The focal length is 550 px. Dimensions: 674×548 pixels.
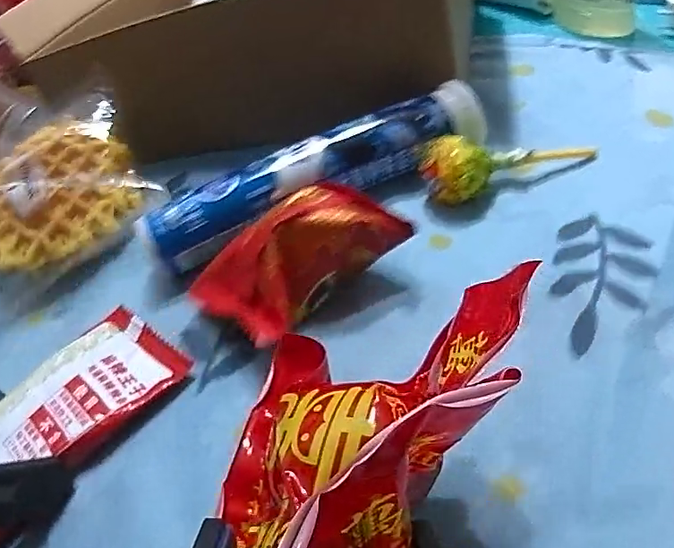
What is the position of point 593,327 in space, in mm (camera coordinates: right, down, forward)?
(77, 13, 153)

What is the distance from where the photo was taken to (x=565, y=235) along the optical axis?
0.608ft

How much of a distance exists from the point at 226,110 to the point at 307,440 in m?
0.21

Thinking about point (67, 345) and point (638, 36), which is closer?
point (67, 345)

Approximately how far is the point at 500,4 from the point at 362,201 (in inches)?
13.17

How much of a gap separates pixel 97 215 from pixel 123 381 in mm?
99

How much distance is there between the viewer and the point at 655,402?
0.425 ft

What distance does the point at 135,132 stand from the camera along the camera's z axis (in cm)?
28.8

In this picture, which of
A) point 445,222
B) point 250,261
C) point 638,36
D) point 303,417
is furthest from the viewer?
point 638,36

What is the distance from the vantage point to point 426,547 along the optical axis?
0.312ft

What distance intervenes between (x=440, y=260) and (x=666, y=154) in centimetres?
12.6

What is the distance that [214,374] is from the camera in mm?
172

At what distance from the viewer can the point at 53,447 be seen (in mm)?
153

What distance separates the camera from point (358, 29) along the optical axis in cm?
22.4

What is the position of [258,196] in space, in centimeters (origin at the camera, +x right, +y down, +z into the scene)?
(-2.9, -2.9, 20.4)

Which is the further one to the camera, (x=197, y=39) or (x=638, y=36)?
(x=638, y=36)

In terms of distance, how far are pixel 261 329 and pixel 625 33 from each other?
1.147 feet

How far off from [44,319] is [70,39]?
19.6cm

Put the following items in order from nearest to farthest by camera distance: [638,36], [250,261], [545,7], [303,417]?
[303,417] < [250,261] < [638,36] < [545,7]

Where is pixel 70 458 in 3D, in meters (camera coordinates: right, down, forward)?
(-0.085, 0.055, 0.153)

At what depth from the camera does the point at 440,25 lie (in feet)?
0.72

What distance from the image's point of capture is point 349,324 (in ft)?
0.58
